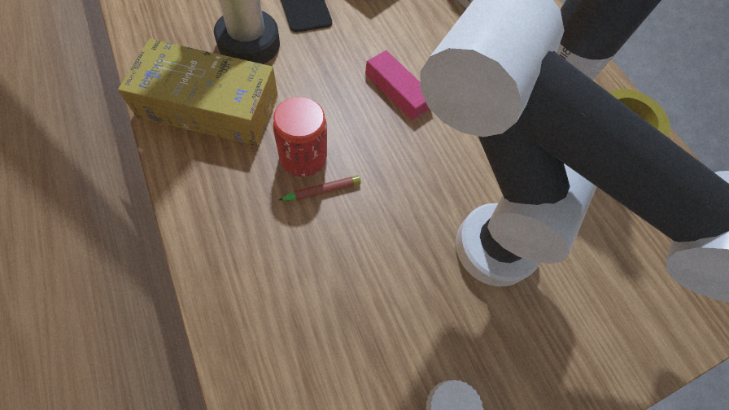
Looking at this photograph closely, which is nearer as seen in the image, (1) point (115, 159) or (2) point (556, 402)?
(2) point (556, 402)

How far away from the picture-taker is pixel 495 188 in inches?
23.10

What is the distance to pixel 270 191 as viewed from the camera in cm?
55.4

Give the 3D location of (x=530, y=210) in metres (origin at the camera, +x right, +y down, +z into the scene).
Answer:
(0.157, 0.005, 0.379)

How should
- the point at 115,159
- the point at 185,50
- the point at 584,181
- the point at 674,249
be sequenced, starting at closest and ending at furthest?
the point at 674,249, the point at 584,181, the point at 185,50, the point at 115,159

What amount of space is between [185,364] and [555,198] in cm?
58.0

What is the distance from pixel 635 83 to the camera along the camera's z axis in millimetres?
1807

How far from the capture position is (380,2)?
73.1 cm

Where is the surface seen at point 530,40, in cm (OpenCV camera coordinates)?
(11.7, -11.6, 28.3)

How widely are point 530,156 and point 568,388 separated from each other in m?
0.309

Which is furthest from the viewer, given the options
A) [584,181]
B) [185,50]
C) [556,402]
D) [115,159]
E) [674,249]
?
[115,159]

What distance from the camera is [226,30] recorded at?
0.624 metres

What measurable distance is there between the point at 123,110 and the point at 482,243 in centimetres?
76.5

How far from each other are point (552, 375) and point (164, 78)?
2.045ft

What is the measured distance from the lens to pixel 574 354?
49.7 cm

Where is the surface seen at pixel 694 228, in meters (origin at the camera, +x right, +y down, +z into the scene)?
(0.272, 0.020, 0.333)

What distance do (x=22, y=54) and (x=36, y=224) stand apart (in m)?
0.234

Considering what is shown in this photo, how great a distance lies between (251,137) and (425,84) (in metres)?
0.324

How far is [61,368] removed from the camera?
32.0cm

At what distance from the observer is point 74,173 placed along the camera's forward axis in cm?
48.0

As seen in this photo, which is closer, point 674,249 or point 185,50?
point 674,249

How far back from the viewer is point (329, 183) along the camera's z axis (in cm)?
55.2
